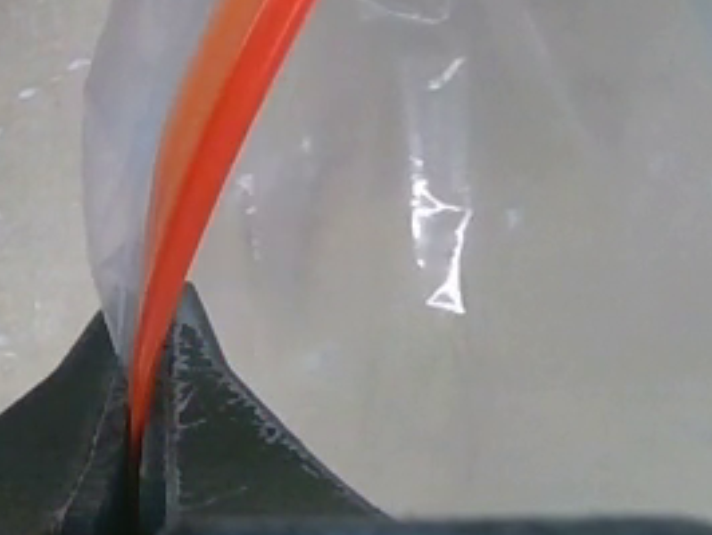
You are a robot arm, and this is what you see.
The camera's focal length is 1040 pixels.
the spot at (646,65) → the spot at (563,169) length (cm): 4.7
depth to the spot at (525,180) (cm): 37.6
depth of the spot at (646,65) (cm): 37.4
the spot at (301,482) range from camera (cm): 8.4
